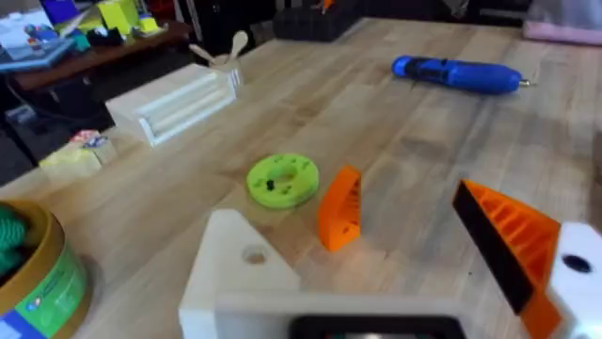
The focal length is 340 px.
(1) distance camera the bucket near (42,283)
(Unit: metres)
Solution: Maybe 0.267m.
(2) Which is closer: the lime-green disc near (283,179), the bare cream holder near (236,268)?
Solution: The bare cream holder sits closer.
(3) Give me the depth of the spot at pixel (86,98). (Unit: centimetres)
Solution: The camera is 139.8cm from the spot at pixel (86,98).
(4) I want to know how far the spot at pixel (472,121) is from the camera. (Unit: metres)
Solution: Looks like 0.512m.
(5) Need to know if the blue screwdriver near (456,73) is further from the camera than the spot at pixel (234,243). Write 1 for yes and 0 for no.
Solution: 1
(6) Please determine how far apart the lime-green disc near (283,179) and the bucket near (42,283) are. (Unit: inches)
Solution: About 10.5in, straight-line.
